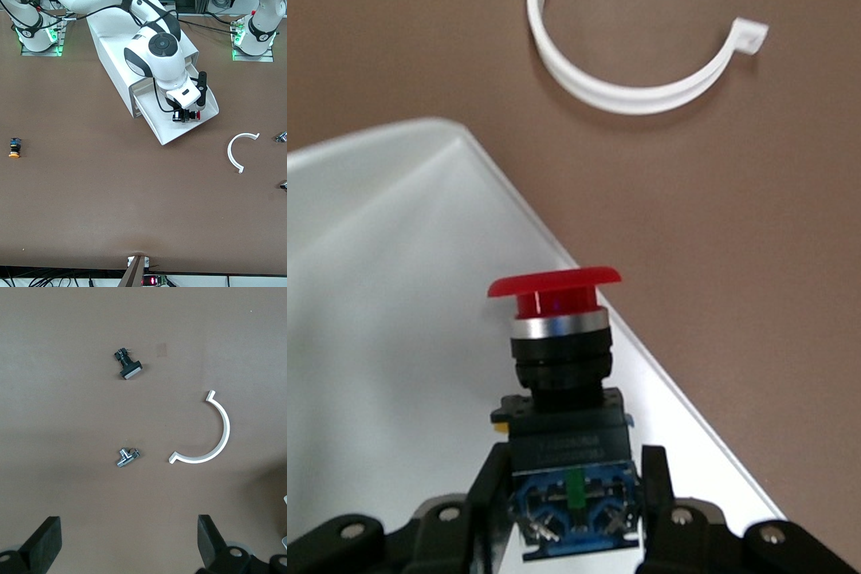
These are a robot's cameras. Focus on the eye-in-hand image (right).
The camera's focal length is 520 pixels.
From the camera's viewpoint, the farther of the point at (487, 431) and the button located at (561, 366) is the point at (487, 431).
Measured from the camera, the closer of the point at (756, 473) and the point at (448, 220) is the point at (448, 220).
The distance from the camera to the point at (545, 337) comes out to 140 millimetres.
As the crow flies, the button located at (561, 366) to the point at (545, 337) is 9 millimetres.
